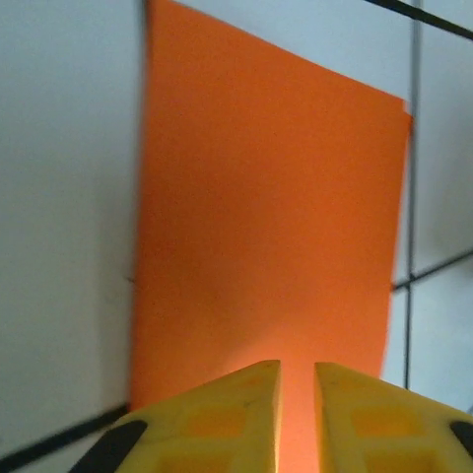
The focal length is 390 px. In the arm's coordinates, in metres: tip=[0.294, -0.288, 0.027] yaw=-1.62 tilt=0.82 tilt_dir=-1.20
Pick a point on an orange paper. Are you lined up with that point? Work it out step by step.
Orange paper: pixel (274, 163)
Going straight down, the gripper lands at: (250, 356)
Error right in the image ≈ 0.007 m
Error up in the image ≈ 0.051 m
Image right, in the arm's axes = (cos(yaw), sin(yaw)) = (cos(-1.62), sin(-1.62)) = (-0.049, -0.999)
Image up, in the arm's axes = (-sin(yaw), cos(yaw)) = (0.999, -0.049)
Move = error right × image right + error up × image up = 0.007 × (-0.049, -0.999) + 0.051 × (0.999, -0.049) = (0.051, -0.009) m
New position = tip + move = (0.294, -0.288) + (0.051, -0.009) = (0.345, -0.297) m
Distance to move = √(0.051² + (-0.009)²) = 0.052 m
Lined up (within 0.02 m)? 0.052 ≥ 0.02, so no
